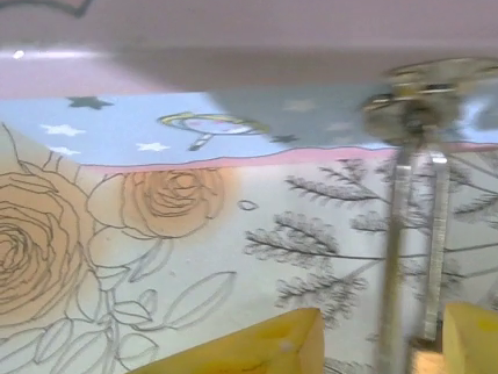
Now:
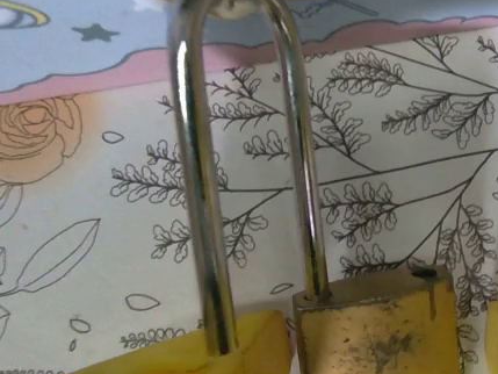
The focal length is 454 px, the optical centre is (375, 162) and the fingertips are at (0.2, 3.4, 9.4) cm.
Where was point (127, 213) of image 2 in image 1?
[257, 268]
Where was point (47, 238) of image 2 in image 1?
[190, 285]
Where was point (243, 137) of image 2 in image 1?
[351, 215]
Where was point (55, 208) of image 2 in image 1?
[198, 260]
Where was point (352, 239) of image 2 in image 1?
[429, 301]
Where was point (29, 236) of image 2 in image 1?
[176, 282]
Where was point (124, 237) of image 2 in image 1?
[254, 289]
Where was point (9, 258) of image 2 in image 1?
[159, 299]
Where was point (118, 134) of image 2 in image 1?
[253, 203]
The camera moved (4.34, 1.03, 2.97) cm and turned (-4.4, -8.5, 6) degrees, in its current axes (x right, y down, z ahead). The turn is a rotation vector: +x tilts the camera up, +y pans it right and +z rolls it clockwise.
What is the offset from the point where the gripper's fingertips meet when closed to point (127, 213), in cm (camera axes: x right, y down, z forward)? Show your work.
Match in image 1: (257, 268)
Lens distortion: small
With the camera's turn undone = (257, 268) rotated by (4.4, 8.5, -6) degrees = (337, 237)
Disparity in x = 337 - 127 = 210 px
Pixels from centre = 337 - 375 = -38 px
Depth = (focal length × move right - pixels from centre × move ahead) / disparity = (454 × 4.34 - (-38) × 2.97) / 210 = (1970.36 - (-112.86)) / 210 = 2083.22 / 210 = 9.9 cm
Right of the camera = (x - centre x) × depth / focal length = (127 - 375) × 9.9 / 454 = -5.4 cm
Down from the camera = (y - centre y) × depth / focal length = (213 - 162) × 9.9 / 454 = 1.1 cm
Offset = (right, down, depth) - fingertips = (-5.4, 1.1, 9.9) - (0.2, 3.4, 9.4) = (-5.6, -2.3, 0.5) cm
Between the fingers? no
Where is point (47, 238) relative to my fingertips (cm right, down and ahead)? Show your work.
Match in image 1: (190, 285)
Lens distortion: small
With the camera's turn undone = (190, 285) rotated by (4.4, 8.5, -6) degrees = (278, 258)
Disparity in x = 278 - 47 = 231 px
Pixels from centre = 278 - 375 = -97 px
Depth = (focal length × move right - pixels from centre × move ahead) / disparity = (454 × 4.34 - (-97) × 2.97) / 231 = (1970.36 - (-288.09)) / 231 = 2258.45 / 231 = 9.8 cm
Right of the camera = (x - centre x) × depth / focal length = (47 - 375) × 9.8 / 454 = -7.1 cm
Down from the camera = (y - centre y) × depth / focal length = (238 - 162) × 9.8 / 454 = 1.6 cm
Offset = (right, down, depth) - fingertips = (-7.1, 1.6, 9.8) - (0.2, 3.4, 9.4) = (-7.3, -1.8, 0.4) cm
Between the fingers? no
